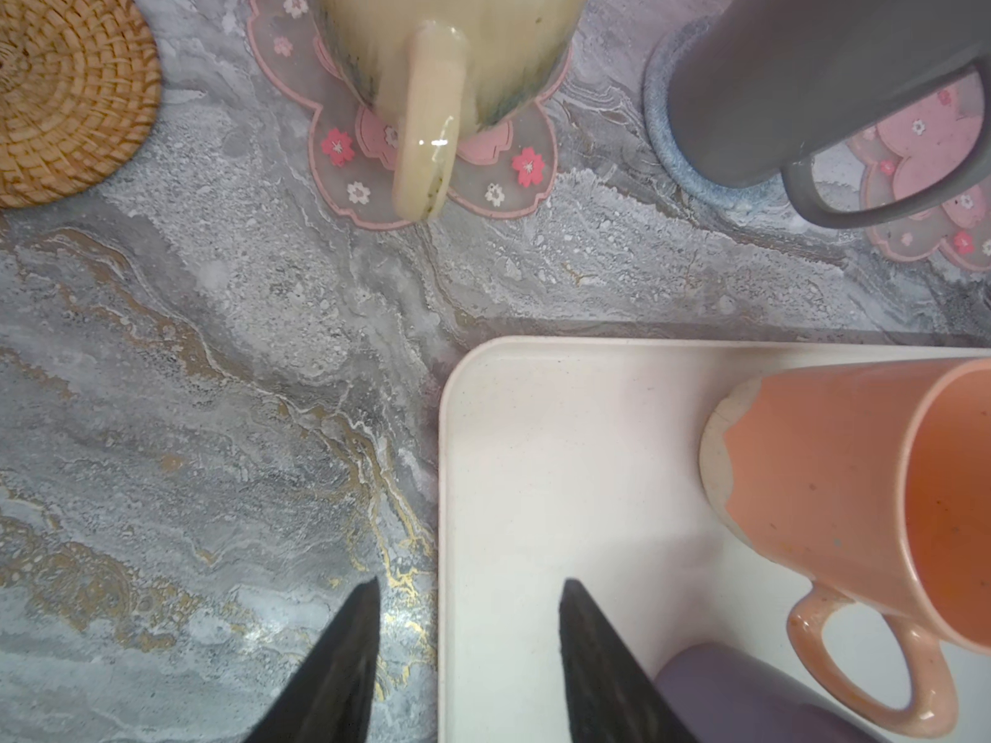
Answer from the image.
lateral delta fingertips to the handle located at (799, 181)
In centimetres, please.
16.0 cm right.
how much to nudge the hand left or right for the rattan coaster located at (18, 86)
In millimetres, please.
176 mm left.
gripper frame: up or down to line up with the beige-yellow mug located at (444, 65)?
Up.
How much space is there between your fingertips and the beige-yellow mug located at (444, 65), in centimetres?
Approx. 13.5 cm.
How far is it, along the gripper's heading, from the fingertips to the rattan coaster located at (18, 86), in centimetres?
Approx. 13.4 cm.
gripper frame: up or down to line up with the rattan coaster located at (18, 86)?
Up.
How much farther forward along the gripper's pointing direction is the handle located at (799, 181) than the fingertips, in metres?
Approx. 0.151 m.
